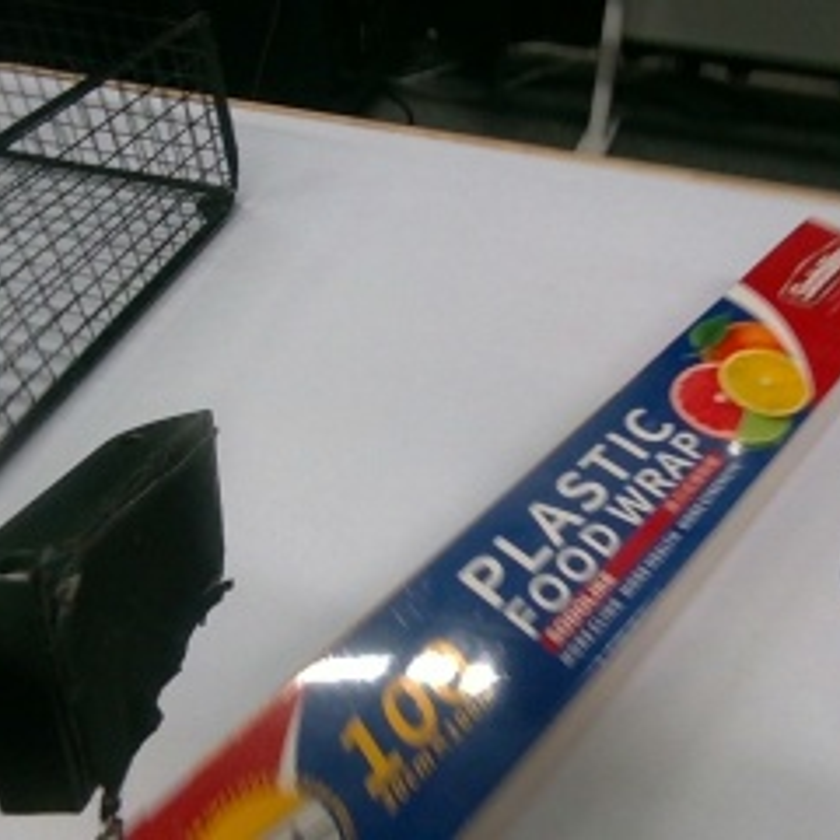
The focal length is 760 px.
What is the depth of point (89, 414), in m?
0.30
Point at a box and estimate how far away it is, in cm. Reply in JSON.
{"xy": [400, 726], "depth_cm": 17.0}
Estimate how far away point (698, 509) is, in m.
0.21
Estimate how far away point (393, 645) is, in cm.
18.3
